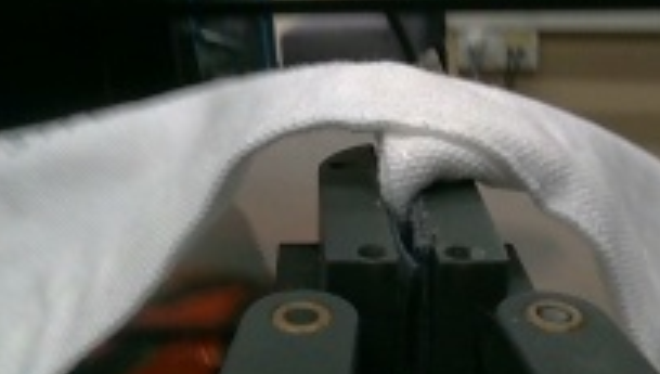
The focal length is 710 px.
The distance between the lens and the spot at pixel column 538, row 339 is 7 centimeters.
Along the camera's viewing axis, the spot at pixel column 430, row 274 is 9 centimeters out.
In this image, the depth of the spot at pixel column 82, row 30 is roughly 153 centimeters.
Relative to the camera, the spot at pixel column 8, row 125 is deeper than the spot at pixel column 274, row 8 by 25 centimeters.
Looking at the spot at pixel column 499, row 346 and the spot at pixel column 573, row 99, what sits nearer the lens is the spot at pixel column 499, row 346.
